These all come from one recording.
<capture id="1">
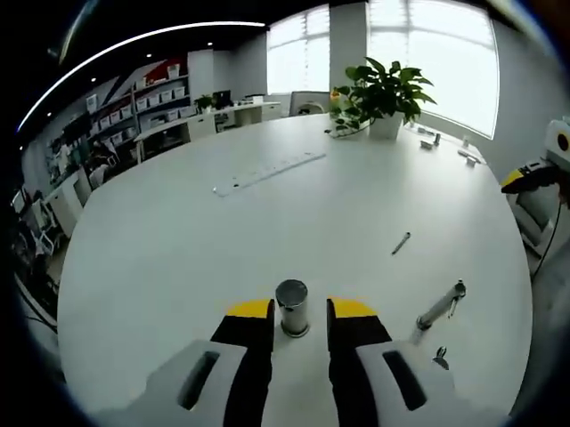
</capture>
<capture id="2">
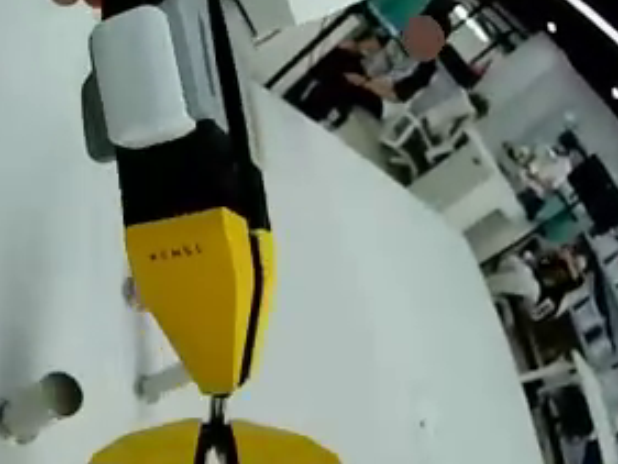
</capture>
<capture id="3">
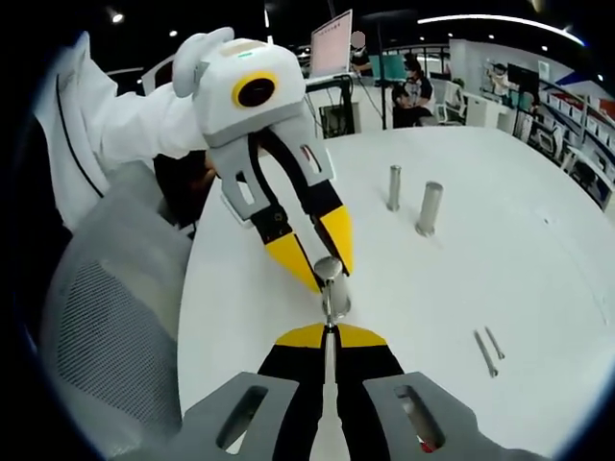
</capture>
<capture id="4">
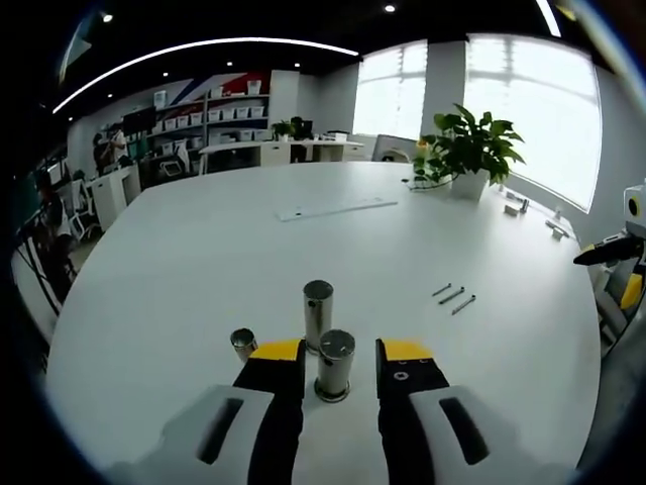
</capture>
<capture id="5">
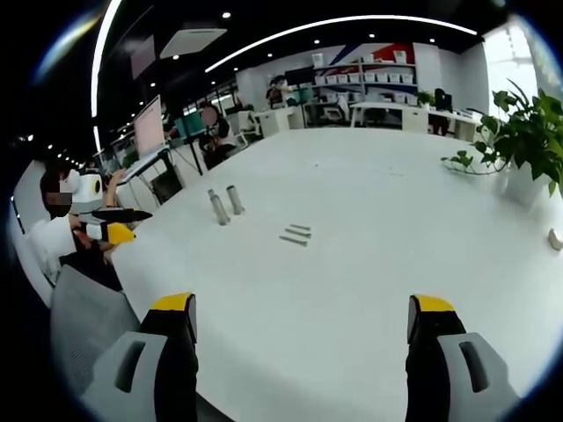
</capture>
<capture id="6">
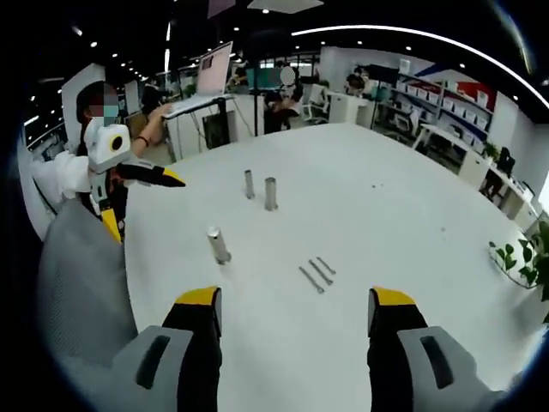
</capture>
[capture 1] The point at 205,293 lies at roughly 0.171 m from the camera.
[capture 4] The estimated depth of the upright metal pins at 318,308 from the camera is 0.132 m.
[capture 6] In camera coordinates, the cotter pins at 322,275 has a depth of 0.253 m.
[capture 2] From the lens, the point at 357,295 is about 0.541 m away.
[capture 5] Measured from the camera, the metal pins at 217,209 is 0.379 m away.
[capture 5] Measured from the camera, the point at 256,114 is 3.194 m away.
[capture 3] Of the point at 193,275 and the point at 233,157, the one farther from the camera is the point at 193,275.
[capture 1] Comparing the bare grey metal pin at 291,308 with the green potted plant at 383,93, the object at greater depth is the green potted plant.
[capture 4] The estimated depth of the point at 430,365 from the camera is 0.075 m.
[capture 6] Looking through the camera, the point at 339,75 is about 4.228 m away.
